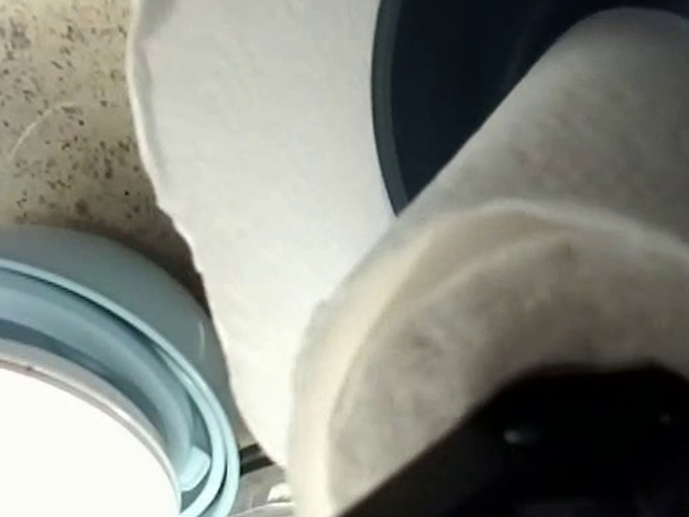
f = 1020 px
How far back from the lens is the point at (431, 456)? Tell me briefly. Roughly 0.117 meters.
Give me the range from the camera to the point at (573, 369). Tell me briefly. Looks like 0.125 meters.
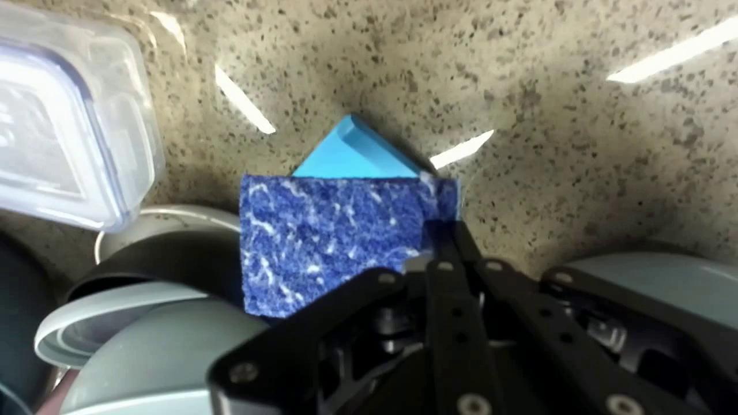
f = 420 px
How far back from the lens is the point at (171, 226)? Tell me briefly. Roughly 0.275 meters.
Give me the range from the camera to the point at (609, 84). Tell me briefly. Looks like 0.194 meters.
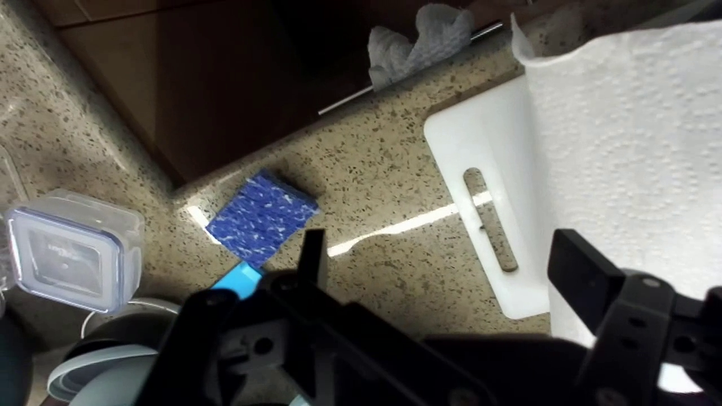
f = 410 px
How far back from the lens is the point at (375, 285)? Tell me briefly. Roughly 0.453 meters.
Give me the range from the camera to the desk @ (389, 282). Tell me briefly. Looks like 0.448 meters.
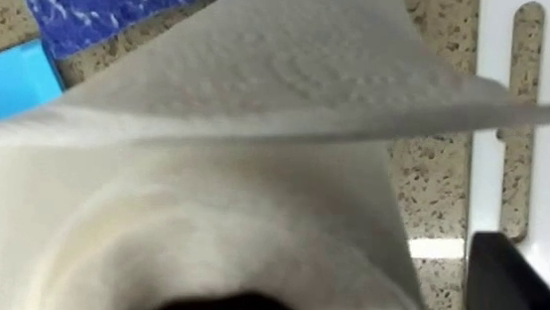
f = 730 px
How far back from the lens is the point at (9, 48)? Tell me briefly. Roughly 0.396 meters.
Give me the range from the camera to the point at (1, 60). Tell me briefly. Looks like 0.391 meters.
